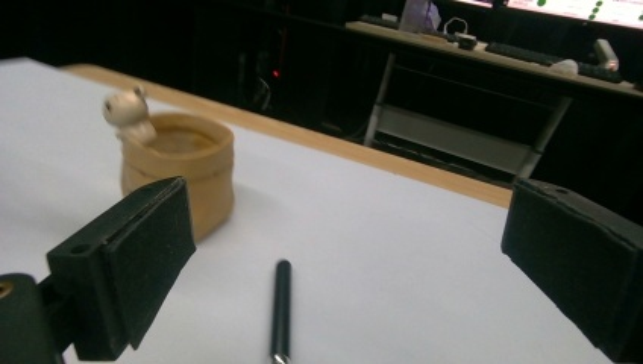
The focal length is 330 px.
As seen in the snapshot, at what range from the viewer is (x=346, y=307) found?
22.2 cm

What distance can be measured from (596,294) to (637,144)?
2.060 metres

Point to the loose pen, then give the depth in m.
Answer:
(279, 310), 0.200 m

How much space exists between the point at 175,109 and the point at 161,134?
231 millimetres

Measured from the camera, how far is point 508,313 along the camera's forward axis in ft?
0.782

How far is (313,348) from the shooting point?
0.194 metres

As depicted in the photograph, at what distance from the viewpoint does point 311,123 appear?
5.812 feet

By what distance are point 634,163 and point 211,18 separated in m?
2.072

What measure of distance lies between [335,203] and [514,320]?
171 mm

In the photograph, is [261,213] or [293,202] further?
[293,202]

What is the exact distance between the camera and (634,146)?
1.543 meters

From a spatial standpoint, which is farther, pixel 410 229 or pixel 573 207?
pixel 410 229

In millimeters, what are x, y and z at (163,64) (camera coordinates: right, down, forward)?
(-696, -516, 1445)

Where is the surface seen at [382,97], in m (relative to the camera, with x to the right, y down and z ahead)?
(0.300, -0.404, 1.596)

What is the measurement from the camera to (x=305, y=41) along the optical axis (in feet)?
5.576

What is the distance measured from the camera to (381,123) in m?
1.700

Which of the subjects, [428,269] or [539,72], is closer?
[428,269]

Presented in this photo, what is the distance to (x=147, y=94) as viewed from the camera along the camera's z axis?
531 mm
